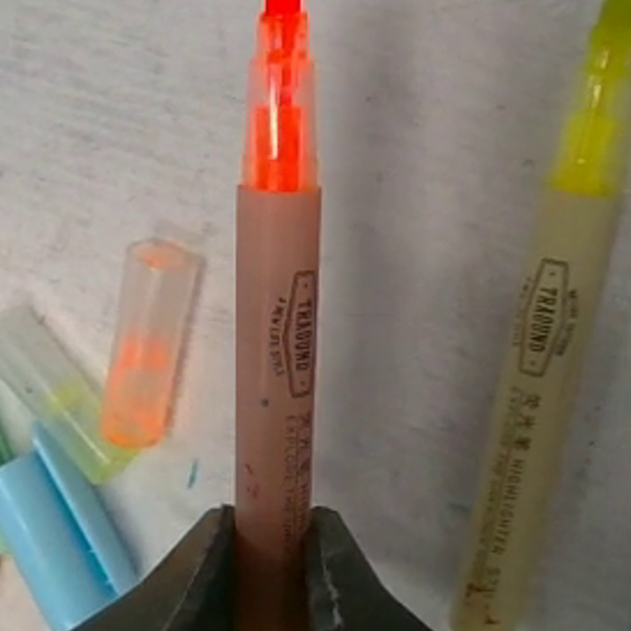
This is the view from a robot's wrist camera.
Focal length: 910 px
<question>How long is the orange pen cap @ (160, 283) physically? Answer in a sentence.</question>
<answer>The estimated length of the orange pen cap @ (160, 283) is 4.1 cm.</answer>
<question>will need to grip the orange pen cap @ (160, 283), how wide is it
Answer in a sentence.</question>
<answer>The width of the orange pen cap @ (160, 283) is 1.1 cm.</answer>
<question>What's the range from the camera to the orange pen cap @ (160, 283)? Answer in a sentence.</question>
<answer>The orange pen cap @ (160, 283) has a depth from the camera of 16.2 cm.</answer>
